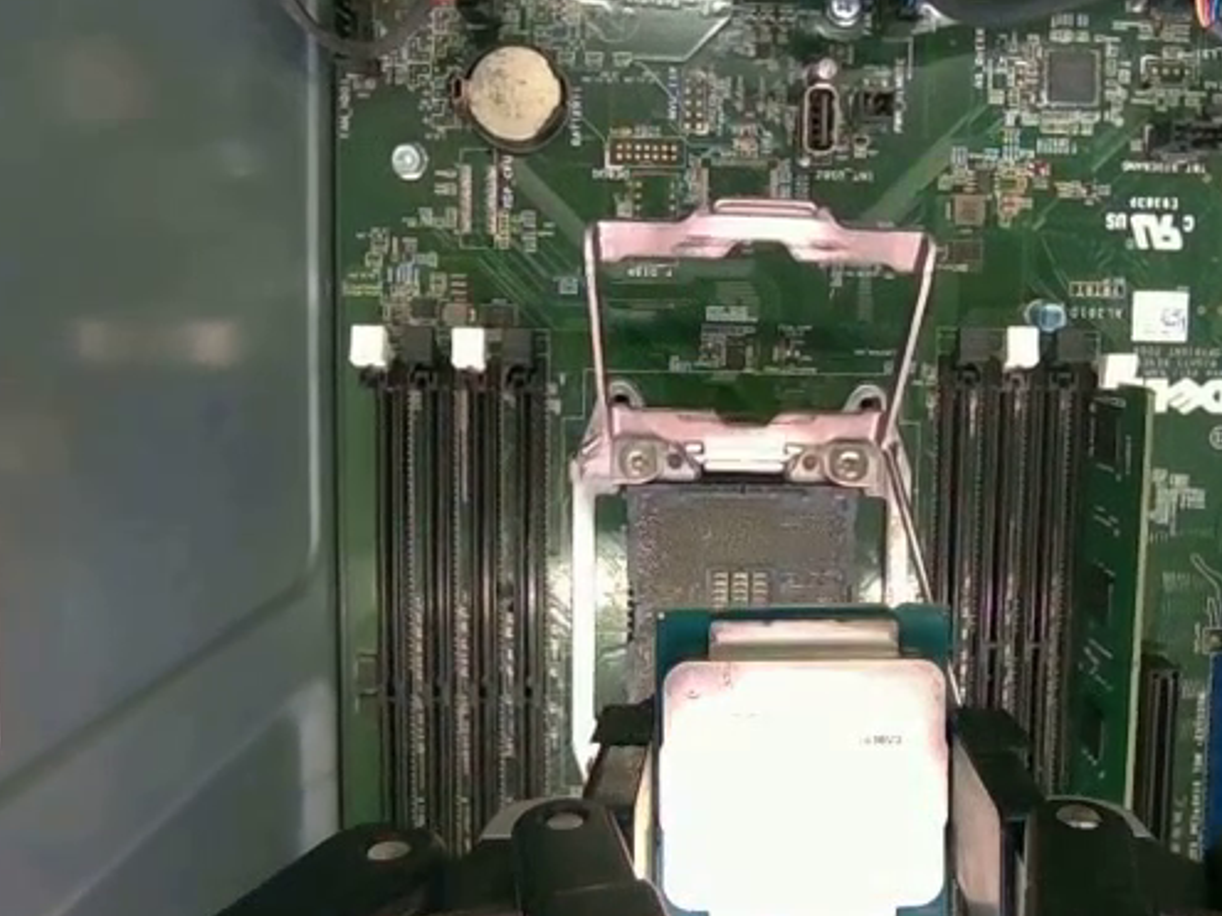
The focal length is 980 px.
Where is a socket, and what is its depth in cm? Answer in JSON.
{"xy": [739, 554], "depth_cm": 22.1}
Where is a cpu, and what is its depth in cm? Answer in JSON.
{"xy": [801, 786], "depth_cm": 14.1}
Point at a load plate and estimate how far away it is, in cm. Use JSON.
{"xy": [756, 235], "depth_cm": 16.9}
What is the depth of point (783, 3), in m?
0.22
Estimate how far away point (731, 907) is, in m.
0.14
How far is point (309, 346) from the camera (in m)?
0.21
